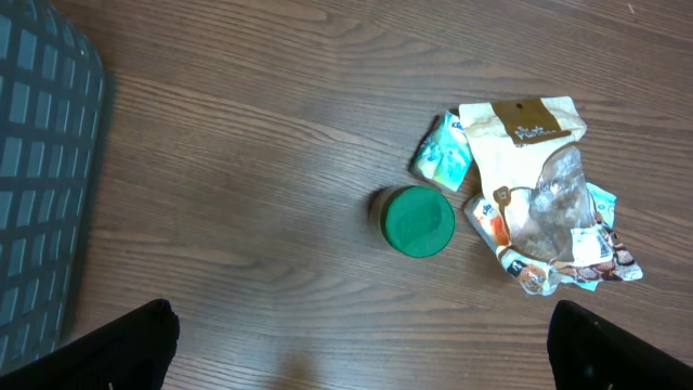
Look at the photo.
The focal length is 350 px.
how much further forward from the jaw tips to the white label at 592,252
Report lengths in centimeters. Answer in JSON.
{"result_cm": 22.6}
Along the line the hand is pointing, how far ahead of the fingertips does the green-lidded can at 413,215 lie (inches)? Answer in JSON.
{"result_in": 8.1}
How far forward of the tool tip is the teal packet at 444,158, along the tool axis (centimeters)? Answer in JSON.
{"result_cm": 28.2}
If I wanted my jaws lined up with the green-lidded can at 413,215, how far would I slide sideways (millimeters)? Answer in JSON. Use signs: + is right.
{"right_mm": 59}
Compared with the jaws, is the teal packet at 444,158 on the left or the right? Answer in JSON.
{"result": "right"}
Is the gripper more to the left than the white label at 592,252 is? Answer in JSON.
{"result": true}
